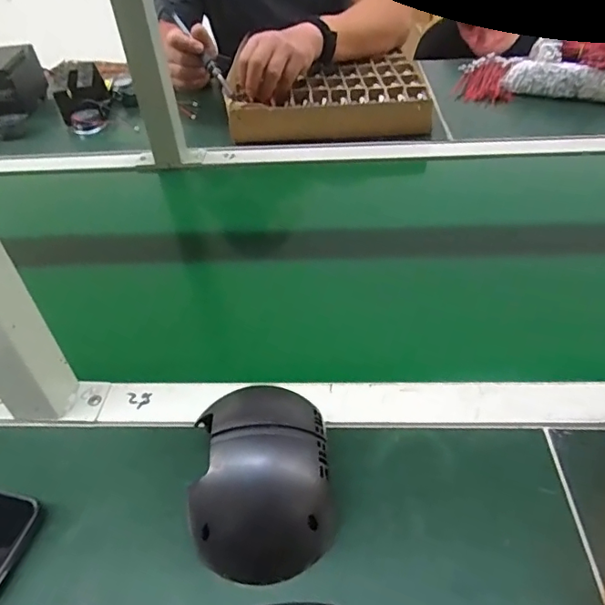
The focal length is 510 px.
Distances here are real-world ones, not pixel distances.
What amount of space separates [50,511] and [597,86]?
0.924 meters

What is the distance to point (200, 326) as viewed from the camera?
0.850 meters

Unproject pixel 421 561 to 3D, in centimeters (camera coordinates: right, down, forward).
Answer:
(7.3, 15.9, 31.6)

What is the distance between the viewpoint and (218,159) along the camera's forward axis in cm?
76.0

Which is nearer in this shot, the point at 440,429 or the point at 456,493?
the point at 456,493

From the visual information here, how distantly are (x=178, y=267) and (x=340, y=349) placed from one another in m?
0.330

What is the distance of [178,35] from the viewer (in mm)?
771

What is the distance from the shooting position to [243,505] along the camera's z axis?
0.318 metres

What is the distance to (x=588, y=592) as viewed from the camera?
30.2 cm

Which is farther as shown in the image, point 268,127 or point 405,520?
point 268,127

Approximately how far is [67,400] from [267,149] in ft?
1.577

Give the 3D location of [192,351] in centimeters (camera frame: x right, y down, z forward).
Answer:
(-18.2, 8.1, 85.0)

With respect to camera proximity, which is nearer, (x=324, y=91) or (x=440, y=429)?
(x=440, y=429)

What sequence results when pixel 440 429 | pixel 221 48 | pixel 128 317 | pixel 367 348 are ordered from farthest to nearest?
1. pixel 221 48
2. pixel 367 348
3. pixel 128 317
4. pixel 440 429

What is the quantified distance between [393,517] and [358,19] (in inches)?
30.47

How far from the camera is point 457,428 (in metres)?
0.392

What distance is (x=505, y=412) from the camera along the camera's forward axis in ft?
1.312

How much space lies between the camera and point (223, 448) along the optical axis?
12.67 inches

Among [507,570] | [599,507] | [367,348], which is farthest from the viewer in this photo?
[367,348]

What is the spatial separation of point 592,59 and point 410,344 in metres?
0.540

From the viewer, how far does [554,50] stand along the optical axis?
825mm

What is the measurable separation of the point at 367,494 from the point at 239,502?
0.296 ft

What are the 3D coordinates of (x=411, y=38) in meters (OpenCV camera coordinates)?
(0.335, -0.812, 1.583)
